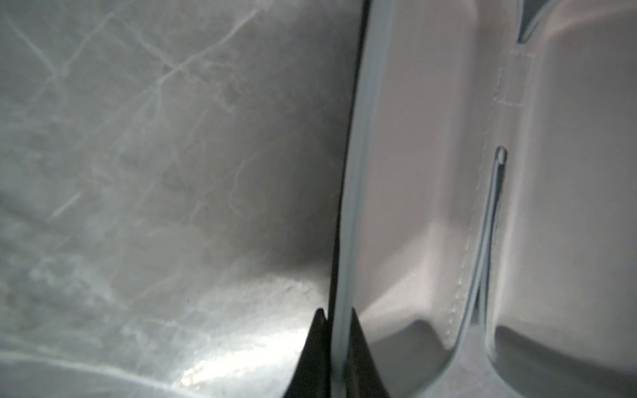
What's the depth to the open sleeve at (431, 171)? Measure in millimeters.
That's 111 millimeters.
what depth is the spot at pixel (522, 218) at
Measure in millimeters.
115 millimeters from the camera.
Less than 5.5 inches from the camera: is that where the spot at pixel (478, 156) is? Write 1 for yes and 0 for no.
1
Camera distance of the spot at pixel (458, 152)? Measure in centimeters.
The spot at pixel (458, 152) sits about 11 centimeters away.
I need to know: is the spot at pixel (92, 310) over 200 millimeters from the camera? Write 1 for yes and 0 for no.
0
